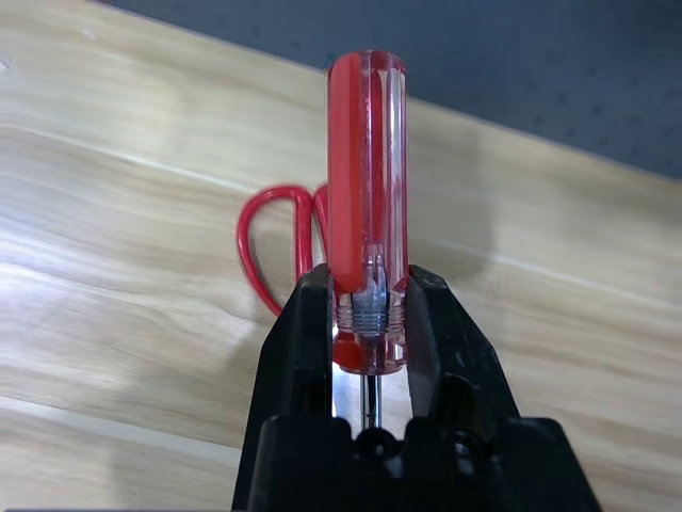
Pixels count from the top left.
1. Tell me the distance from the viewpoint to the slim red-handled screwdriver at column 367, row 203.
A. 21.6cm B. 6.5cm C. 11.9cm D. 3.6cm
C.
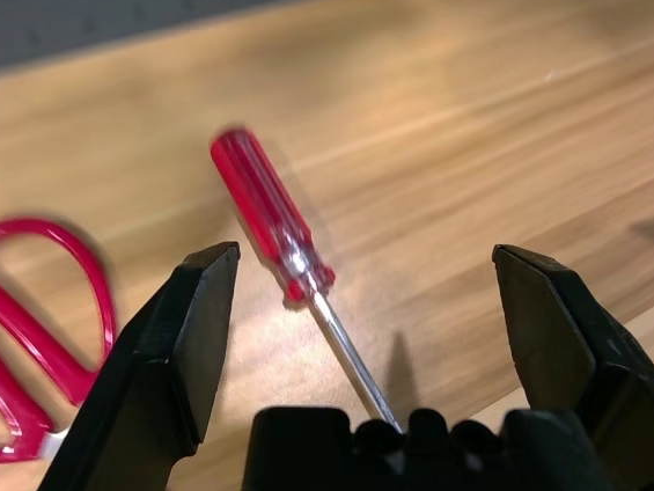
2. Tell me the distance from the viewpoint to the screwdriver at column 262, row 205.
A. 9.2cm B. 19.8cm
B.
